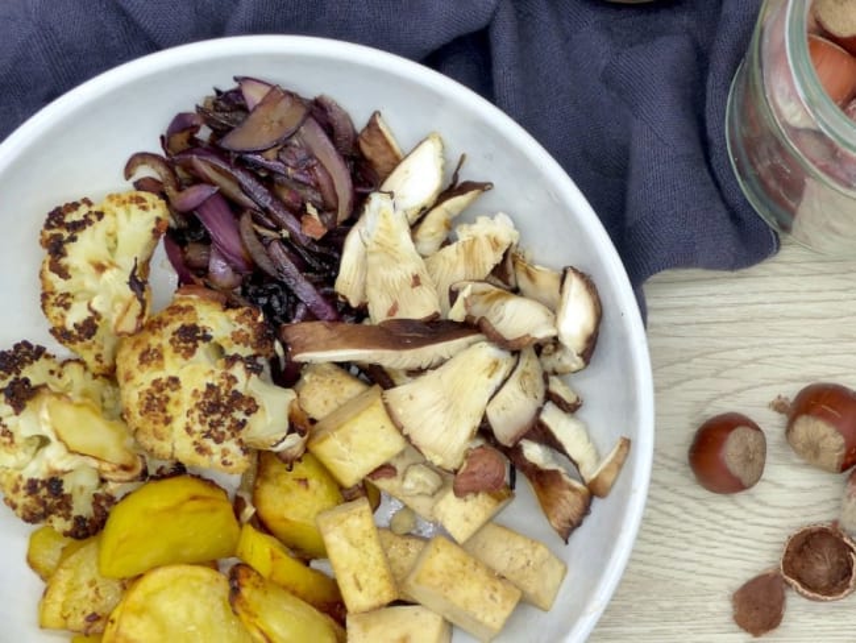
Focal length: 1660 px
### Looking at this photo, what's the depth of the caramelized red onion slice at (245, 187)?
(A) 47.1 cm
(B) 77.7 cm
A

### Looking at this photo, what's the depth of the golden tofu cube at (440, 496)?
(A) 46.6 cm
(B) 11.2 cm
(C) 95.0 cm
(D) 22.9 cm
A

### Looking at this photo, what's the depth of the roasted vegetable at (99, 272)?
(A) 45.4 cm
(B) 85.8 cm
A

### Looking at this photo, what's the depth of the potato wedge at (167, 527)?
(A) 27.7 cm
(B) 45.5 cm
B

